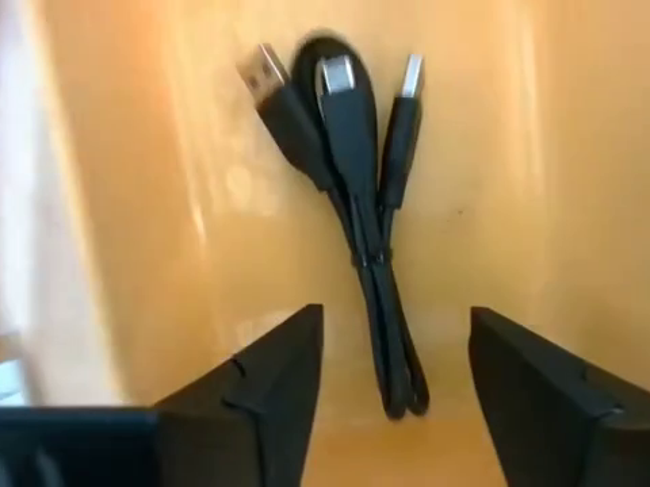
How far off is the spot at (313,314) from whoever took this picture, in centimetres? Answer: 9.8 cm
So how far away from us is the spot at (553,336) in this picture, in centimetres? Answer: 14.9 cm
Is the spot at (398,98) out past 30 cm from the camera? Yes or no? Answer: no
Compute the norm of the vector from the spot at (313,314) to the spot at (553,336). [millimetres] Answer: 99 mm
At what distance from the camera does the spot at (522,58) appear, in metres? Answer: 0.141 m
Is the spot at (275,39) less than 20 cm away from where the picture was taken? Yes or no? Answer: yes
